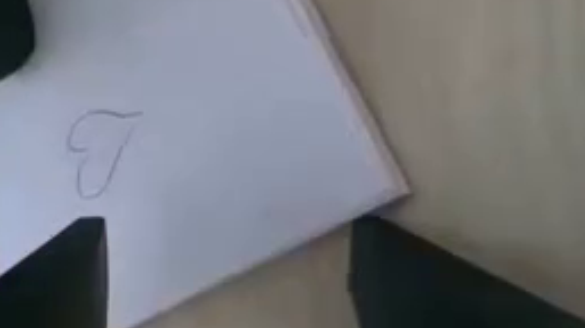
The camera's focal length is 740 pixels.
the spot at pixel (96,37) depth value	13 cm
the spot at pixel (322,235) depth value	11 cm
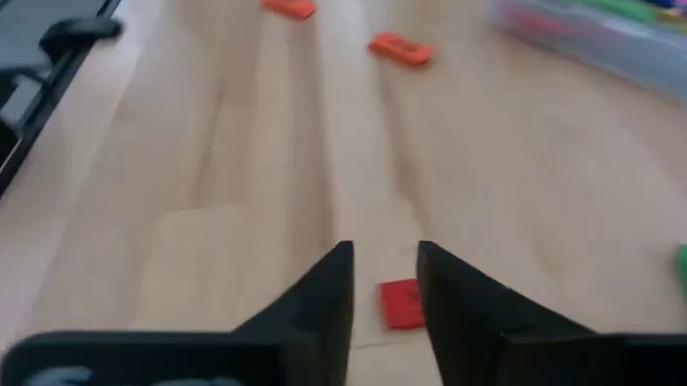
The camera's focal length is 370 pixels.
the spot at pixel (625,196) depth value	19 cm
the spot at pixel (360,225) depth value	19 cm
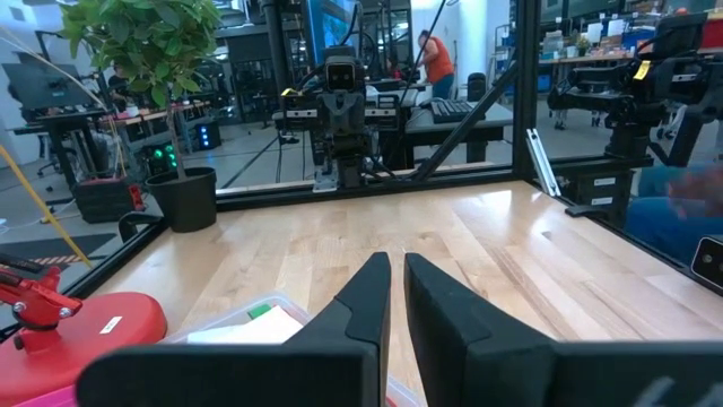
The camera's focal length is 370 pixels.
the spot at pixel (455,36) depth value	417 cm
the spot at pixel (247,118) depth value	487 cm
